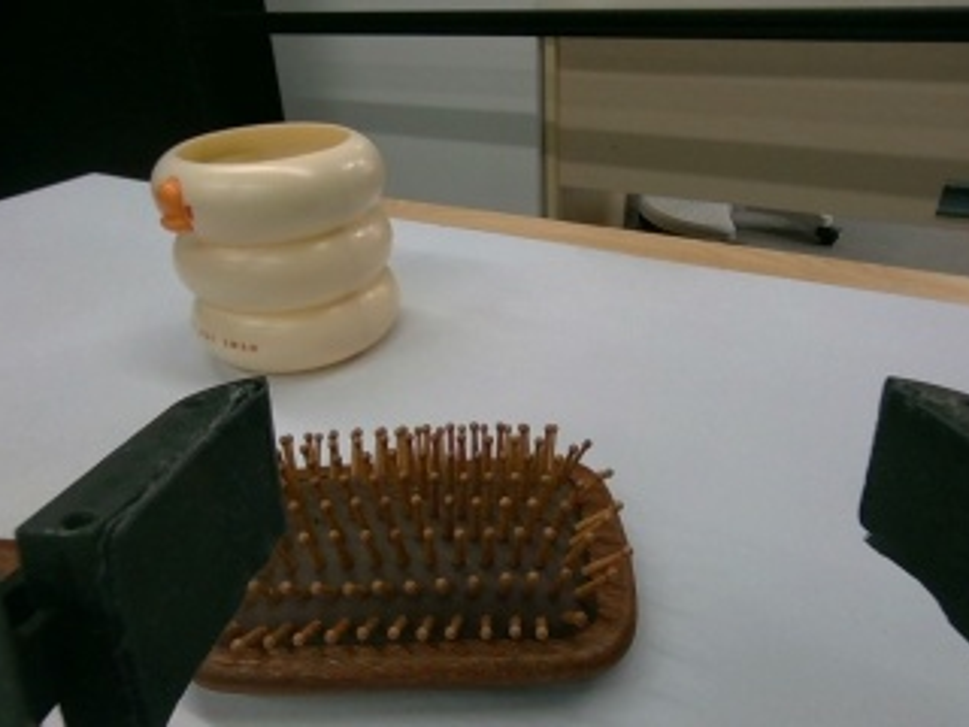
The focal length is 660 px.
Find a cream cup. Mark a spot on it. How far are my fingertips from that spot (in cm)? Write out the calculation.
Where the fingertips would meet: at (562, 401), depth ≈ 11.2 cm
Cream cup: at (274, 183), depth ≈ 26.6 cm
Ahead = object depth - fingertip depth = 26.6 - 11.2 = 15.4 cm
Right of the fingertips ≈ -10.4 cm
Down from the fingertips ≈ -7.9 cm
Straight-line distance = √(ahead² + right² + down²) = √(15.4² + (-10.4)² + (-7.9)²) = 20.2 cm
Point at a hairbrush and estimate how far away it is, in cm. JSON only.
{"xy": [446, 580], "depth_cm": 18.5}
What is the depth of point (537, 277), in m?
0.403
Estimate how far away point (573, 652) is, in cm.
16.7
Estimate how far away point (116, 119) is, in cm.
140.9
